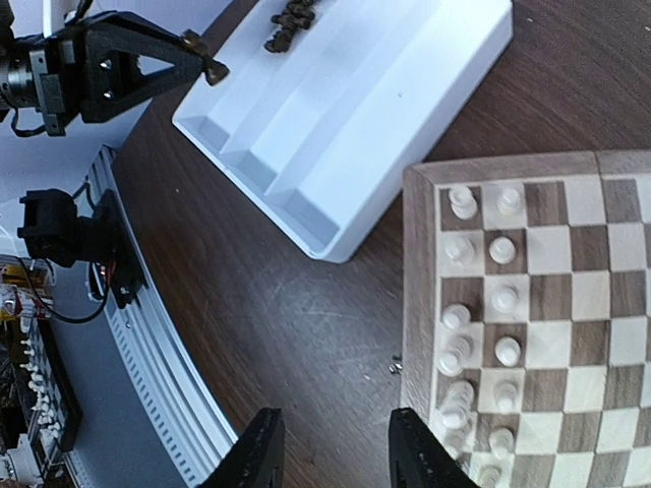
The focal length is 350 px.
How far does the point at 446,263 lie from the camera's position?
0.730 ft

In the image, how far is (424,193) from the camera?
0.778ft

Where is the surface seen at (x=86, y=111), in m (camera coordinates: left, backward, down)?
(0.162, -0.178, -0.086)

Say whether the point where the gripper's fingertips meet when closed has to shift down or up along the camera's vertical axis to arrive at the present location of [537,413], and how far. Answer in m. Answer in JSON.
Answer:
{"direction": "down", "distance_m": 0.057}

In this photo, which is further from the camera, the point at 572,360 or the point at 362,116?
the point at 362,116

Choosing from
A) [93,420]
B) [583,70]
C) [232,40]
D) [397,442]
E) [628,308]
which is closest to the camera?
[397,442]

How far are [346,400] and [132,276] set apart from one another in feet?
1.04

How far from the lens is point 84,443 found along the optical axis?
44.7 cm

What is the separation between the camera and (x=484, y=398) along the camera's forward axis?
0.641 ft

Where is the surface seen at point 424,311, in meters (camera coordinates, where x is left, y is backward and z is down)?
(-0.064, -0.225, 0.047)

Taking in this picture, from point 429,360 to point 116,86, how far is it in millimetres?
276

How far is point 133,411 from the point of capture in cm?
38.2

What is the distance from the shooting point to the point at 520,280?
198 millimetres

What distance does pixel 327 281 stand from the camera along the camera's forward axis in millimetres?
288

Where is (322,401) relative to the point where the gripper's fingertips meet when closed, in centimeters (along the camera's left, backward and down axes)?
(0.8, -17.9, 8.0)

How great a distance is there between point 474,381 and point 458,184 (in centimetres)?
13.4

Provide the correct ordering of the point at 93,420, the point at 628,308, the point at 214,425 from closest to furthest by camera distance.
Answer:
the point at 628,308 → the point at 214,425 → the point at 93,420

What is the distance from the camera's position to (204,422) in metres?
0.33

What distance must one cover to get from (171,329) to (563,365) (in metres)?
0.39

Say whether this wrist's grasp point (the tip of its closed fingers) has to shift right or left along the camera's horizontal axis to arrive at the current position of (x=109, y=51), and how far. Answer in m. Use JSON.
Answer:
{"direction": "left", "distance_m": 0.135}

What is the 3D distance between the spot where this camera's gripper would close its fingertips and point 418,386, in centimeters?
14.6

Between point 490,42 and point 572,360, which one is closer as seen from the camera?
point 572,360

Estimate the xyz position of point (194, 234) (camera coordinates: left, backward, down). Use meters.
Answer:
(0.153, -0.370, -0.008)

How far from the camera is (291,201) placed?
31.0 centimetres

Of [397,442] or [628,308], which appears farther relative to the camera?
[628,308]

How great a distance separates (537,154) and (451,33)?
149 millimetres

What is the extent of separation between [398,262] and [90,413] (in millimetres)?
568
